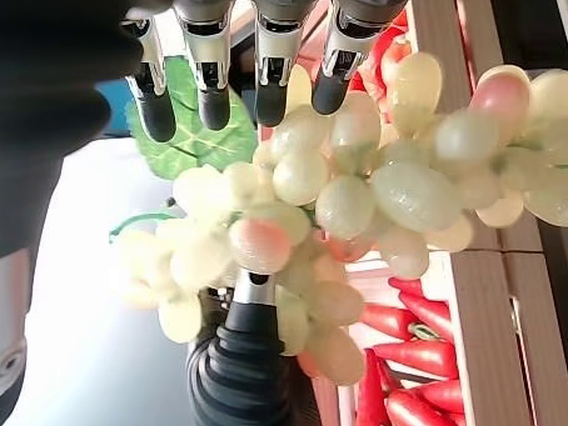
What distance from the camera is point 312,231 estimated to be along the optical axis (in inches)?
8.01

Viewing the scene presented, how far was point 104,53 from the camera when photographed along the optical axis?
0.059 metres

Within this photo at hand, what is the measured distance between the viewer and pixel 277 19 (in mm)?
128

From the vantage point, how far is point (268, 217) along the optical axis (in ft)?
0.590

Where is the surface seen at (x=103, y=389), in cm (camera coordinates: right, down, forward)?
(-40.8, 39.9, 85.7)

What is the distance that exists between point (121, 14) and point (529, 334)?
1.288ft

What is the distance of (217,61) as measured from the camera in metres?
0.146

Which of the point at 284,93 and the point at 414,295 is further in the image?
the point at 414,295

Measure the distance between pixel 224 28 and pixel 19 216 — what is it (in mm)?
102

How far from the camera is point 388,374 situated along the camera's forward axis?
0.522 meters

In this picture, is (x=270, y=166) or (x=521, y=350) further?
(x=521, y=350)

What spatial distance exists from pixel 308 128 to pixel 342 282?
0.296ft

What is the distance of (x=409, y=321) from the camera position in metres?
0.514

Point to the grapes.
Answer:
[368, 178]

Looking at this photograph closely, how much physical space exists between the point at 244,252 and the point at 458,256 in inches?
8.85

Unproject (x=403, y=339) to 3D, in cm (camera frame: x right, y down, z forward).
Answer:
(15.2, 16.2, 51.9)

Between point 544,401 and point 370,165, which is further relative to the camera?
point 544,401

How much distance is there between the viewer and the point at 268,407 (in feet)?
0.648
